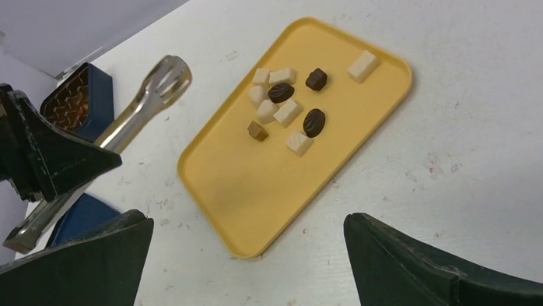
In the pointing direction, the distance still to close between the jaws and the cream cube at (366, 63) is 27.8 cm.
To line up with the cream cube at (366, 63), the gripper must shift right.
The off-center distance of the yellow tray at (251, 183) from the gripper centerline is 0.2 cm to the right.
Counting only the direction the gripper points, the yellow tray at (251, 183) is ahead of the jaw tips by 20.2 cm.
